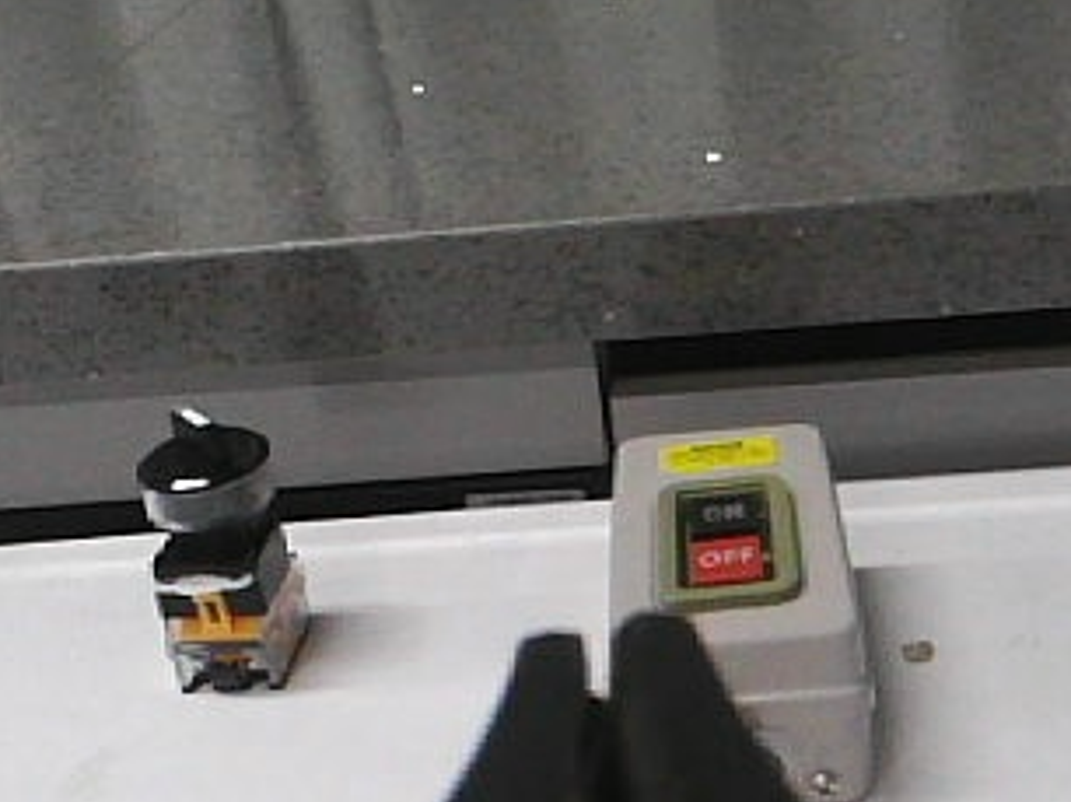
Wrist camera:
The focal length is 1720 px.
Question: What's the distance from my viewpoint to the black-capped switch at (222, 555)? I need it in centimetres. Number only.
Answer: 45.0

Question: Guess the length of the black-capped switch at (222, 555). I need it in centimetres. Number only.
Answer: 7.4

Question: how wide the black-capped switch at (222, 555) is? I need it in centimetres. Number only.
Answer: 3.3

